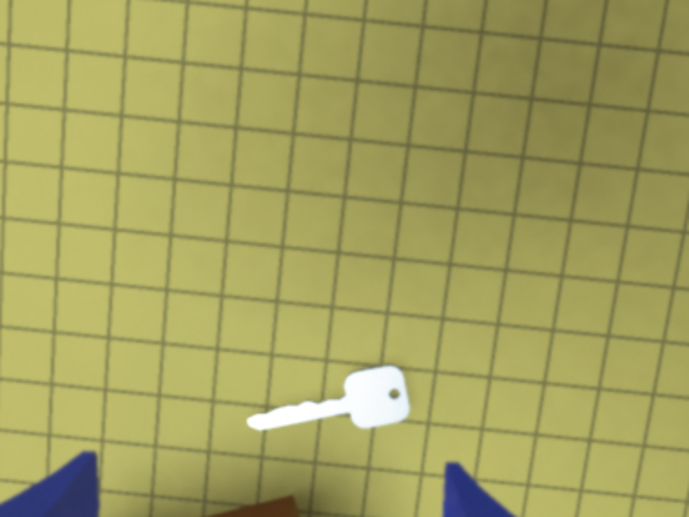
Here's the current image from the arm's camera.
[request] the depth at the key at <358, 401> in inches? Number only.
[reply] 10
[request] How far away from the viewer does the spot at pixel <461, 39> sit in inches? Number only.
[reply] 9
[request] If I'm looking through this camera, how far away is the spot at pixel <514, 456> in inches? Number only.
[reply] 10
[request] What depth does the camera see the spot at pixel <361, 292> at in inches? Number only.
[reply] 10
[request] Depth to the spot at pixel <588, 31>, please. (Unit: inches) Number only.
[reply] 9
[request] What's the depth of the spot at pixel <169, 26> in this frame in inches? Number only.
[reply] 9
